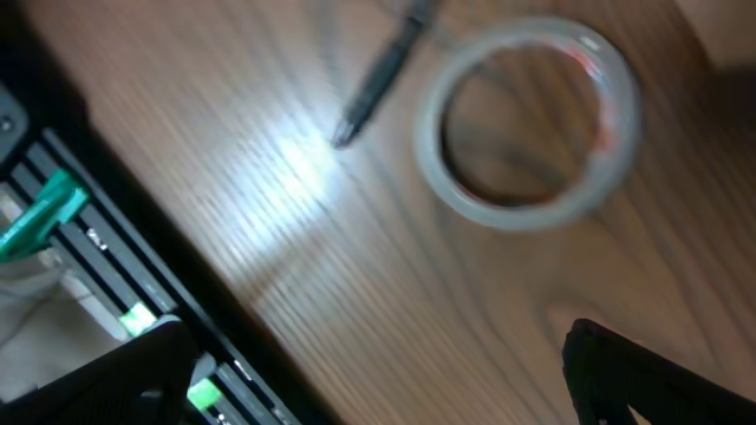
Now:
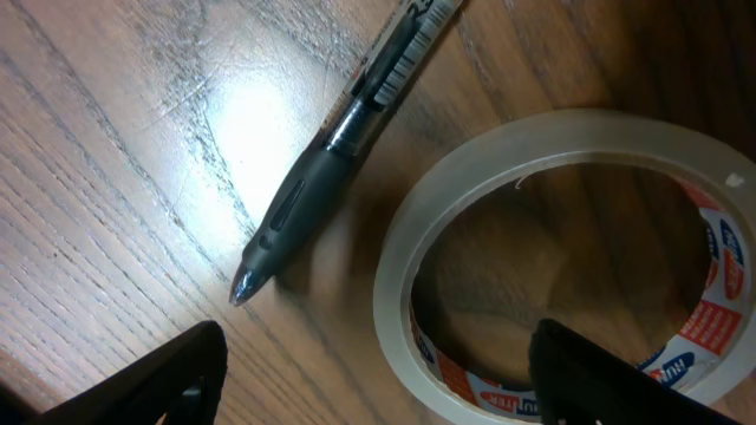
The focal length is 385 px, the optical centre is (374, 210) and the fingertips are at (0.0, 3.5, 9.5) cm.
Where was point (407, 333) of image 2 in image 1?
[433, 145]
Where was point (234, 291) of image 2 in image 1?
[334, 138]
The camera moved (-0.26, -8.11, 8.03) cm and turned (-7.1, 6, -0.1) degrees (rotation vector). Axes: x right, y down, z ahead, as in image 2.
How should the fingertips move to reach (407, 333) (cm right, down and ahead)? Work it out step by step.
In image 1: (433, 145)
Lens distortion: small
Without the rotation = (433, 145) rotated by (7.1, -6, 0.1) degrees = (393, 96)
Parallax in y = 96 - 333 = -237 px
Pixels from centre = 96 - 210 = -114 px
Depth = (focal length * move down - pixels from centre * move ahead) / parallax = (385 * (-8.11) - (-114) * 8.03) / (-237) = (-3122.35 - (-915.42)) / (-237) = -2206.93 / (-237) = 9.3 cm
Right of the camera = (x - centre x) * depth / focal length = (407 - 374) * 9.3 / 385 = 0.8 cm
Down from the camera = (y - centre y) * depth / focal length = (333 - 210) * 9.3 / 385 = 3.0 cm
Offset = (right, down, depth) - fingertips = (0.8, 3.0, 9.3) - (0.0, 3.5, 9.5) = (0.8, -0.5, -0.2) cm
Would the fingertips close on that exact spot? yes
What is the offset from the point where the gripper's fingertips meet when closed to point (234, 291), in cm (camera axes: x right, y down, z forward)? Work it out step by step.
In image 1: (334, 138)
Lens distortion: small
Without the rotation = (334, 138) rotated by (7.1, -6, 0.1) degrees = (291, 85)
Parallax in y = 85 - 291 = -206 px
Pixels from centre = 85 - 210 = -125 px
Depth = (focal length * move down - pixels from centre * move ahead) / parallax = (385 * (-8.11) - (-125) * 8.03) / (-206) = (-3122.35 - (-1003.75)) / (-206) = -2118.6 / (-206) = 10.3 cm
Right of the camera = (x - centre x) * depth / focal length = (234 - 374) * 10.3 / 385 = -3.7 cm
Down from the camera = (y - centre y) * depth / focal length = (291 - 210) * 10.3 / 385 = 2.2 cm
Offset = (right, down, depth) - fingertips = (-3.7, 2.2, 10.3) - (0.0, 3.5, 9.5) = (-3.7, -1.3, 0.8) cm
Would the fingertips close on that exact spot? maybe
